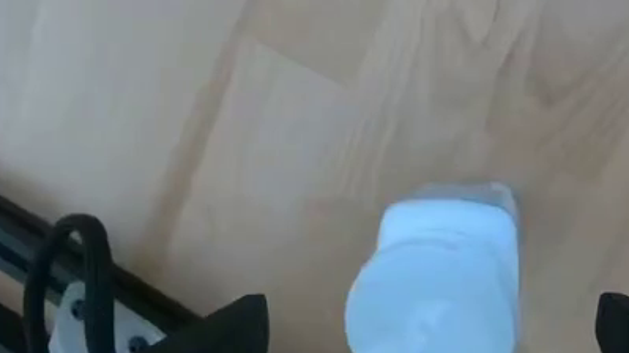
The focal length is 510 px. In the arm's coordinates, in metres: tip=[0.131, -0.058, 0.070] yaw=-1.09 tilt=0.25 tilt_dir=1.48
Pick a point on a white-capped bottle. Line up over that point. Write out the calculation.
White-capped bottle: at (435, 308)
Spot straight below the gripper: (436, 318)
Gap right in the picture ≈ 0.000 m
Gap up in the picture ≈ 0.001 m
Picture right, in the arm's axes = (cos(yaw), sin(yaw)) = (cos(-1.09), sin(-1.09)) = (0.462, -0.887)
Picture up, in the arm's axes = (-sin(yaw), cos(yaw)) = (0.887, 0.462)
Move = gap right × picture right + gap up × picture up = 0.000 × (0.462, -0.887) + 0.001 × (0.887, 0.462) = (0.001, 0.000) m
Goal = tip + move = (0.131, -0.058) + (0.001, 0.000) = (0.132, -0.058) m
Length of the move = √(0.001² + 0.000²) = 0.001 m
Lined up before moving (within 0.02 m)? 0.001 < 0.02, so yes
